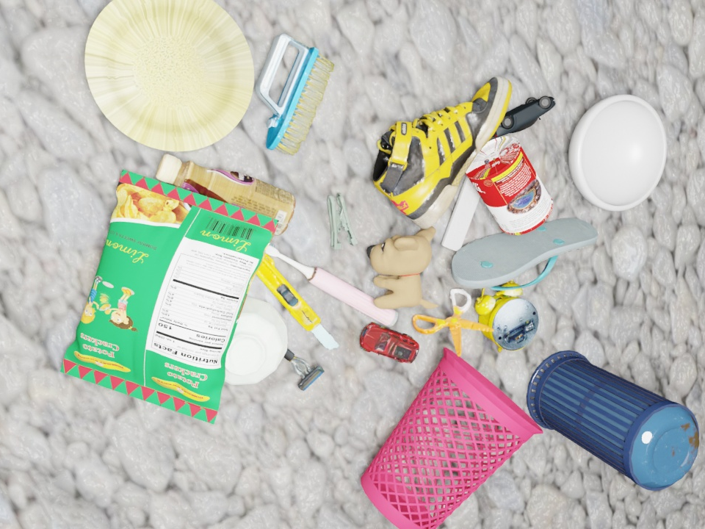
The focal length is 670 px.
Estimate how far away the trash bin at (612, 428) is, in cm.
103.2
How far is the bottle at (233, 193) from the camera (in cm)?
83.2
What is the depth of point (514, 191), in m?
0.926
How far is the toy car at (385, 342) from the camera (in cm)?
97.8
